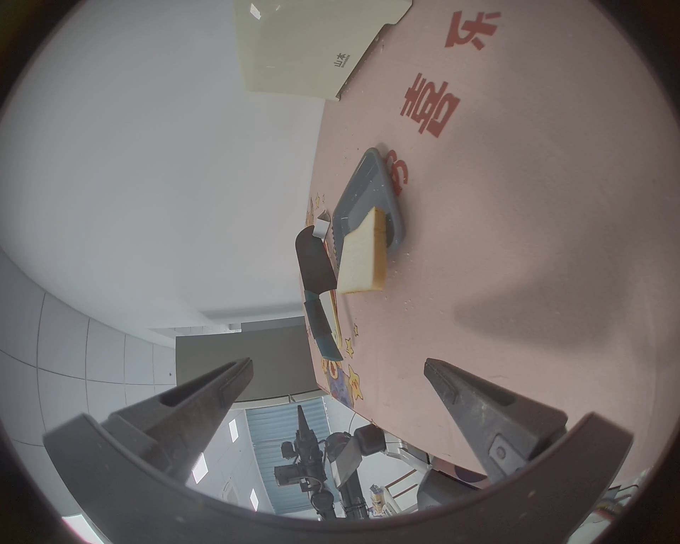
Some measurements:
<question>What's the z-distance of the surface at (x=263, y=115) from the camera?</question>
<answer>0.324 m</answer>
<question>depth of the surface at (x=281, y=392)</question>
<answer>1.040 m</answer>
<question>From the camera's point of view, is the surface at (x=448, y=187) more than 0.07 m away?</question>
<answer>yes</answer>
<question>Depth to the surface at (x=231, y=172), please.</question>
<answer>0.433 m</answer>
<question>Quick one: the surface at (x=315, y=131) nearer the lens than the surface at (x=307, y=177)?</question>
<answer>yes</answer>
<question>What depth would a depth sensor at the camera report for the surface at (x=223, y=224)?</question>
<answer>0.589 m</answer>
